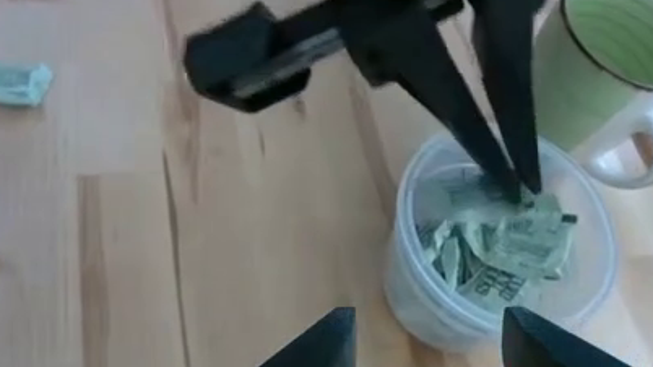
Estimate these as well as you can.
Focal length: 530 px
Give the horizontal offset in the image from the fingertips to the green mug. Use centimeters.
13.1 cm right
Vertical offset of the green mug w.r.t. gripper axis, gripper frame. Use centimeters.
5.6 cm up
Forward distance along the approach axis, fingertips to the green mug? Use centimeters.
About 26.0 cm
